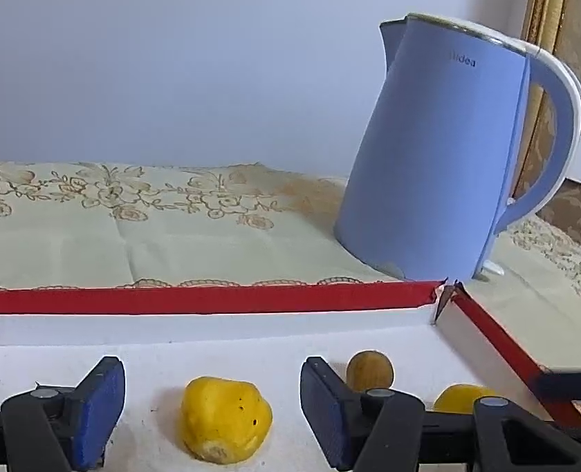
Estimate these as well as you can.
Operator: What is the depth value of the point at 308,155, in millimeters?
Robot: Roughly 1071 mm.
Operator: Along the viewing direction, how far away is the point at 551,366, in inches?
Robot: I'd say 14.8 in.
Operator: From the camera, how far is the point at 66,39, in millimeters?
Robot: Roughly 966 mm from the viewpoint.
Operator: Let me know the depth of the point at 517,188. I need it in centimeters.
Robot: Roughly 93.8 cm from the viewpoint.
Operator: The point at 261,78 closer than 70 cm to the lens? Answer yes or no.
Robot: no
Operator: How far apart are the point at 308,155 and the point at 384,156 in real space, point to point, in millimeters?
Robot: Looks like 631 mm.
